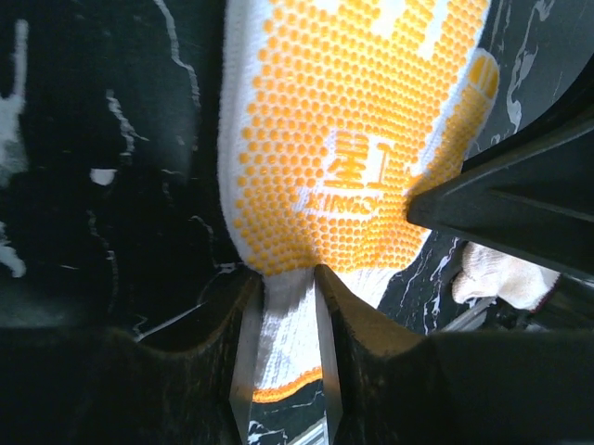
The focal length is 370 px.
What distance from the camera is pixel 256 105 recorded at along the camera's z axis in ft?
0.35

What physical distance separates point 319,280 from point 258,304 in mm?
23

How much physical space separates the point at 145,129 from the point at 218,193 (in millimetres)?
33

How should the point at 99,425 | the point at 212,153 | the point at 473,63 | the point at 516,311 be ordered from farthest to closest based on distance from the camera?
the point at 516,311 → the point at 473,63 → the point at 212,153 → the point at 99,425

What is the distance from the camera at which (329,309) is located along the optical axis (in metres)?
0.10

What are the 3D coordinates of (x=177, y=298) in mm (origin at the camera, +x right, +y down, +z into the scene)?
(-41, 27, 134)

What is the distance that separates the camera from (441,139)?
6.40 inches

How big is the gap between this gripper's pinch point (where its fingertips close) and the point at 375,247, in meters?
0.04

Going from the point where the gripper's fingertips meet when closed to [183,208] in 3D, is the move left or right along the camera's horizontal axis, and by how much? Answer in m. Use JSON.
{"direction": "left", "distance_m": 0.035}

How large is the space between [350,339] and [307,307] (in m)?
0.07

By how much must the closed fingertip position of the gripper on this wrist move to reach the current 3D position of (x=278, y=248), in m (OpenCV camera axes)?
(-0.003, -0.010, -0.020)

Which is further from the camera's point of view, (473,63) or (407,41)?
(473,63)

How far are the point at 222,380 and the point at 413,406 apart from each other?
0.04 m

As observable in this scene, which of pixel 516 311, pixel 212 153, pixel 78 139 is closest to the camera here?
pixel 78 139

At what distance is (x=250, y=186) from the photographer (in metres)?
0.12

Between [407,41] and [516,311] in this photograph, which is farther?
[516,311]

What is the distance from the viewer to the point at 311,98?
11.5 cm

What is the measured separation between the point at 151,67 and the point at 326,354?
9.2 centimetres

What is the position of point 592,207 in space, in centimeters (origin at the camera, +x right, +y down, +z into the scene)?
(12.2, -0.8, 14.5)

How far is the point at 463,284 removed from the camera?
10.57 inches

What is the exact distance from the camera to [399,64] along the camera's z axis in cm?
13.2

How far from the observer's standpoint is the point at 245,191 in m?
0.12

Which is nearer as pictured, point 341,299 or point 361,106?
point 341,299

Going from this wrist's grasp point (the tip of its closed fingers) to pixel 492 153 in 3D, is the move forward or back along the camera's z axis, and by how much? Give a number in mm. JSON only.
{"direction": "forward", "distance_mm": 24}

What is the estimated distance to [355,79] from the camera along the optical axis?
0.402ft

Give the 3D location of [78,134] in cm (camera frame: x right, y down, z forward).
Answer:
(-5.6, -2.4, 9.5)

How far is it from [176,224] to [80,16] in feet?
0.21
